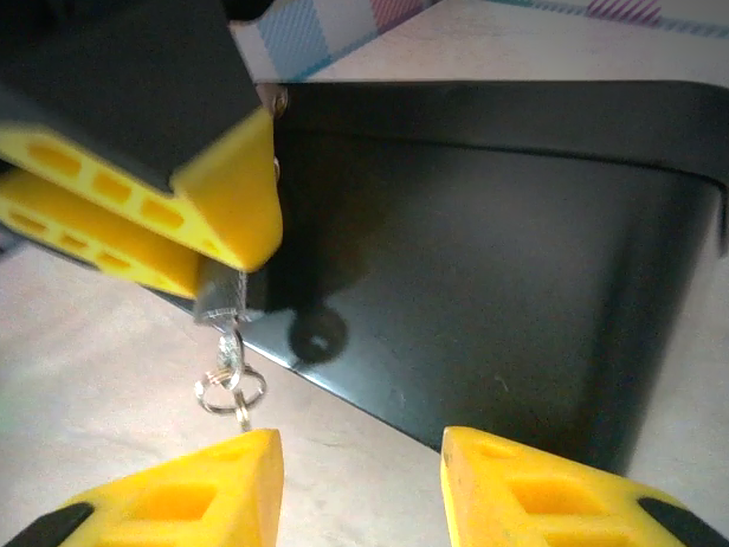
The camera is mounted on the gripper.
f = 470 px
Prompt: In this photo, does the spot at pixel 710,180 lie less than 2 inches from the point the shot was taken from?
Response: No.

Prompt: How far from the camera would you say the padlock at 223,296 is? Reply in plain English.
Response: Estimated at 5.1 inches.

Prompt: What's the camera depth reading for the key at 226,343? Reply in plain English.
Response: About 5.2 inches.

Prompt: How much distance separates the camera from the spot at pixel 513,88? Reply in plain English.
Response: Estimated at 4.1 inches.

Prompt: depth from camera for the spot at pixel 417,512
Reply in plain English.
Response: About 9.2 inches.

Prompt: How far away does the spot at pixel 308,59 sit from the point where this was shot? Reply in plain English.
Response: The camera is 26.6 inches from the spot at pixel 308,59.

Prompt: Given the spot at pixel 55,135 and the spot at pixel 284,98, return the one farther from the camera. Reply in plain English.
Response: Looks like the spot at pixel 284,98.

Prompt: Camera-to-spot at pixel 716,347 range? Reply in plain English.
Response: Its depth is about 9.7 inches.

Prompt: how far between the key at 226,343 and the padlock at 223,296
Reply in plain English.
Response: That's roughly 0.5 inches.

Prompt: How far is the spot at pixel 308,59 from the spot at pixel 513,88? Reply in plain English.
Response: Looks like 25.3 inches.

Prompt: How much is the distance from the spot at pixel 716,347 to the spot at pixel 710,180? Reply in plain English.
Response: It comes to 8.1 inches.

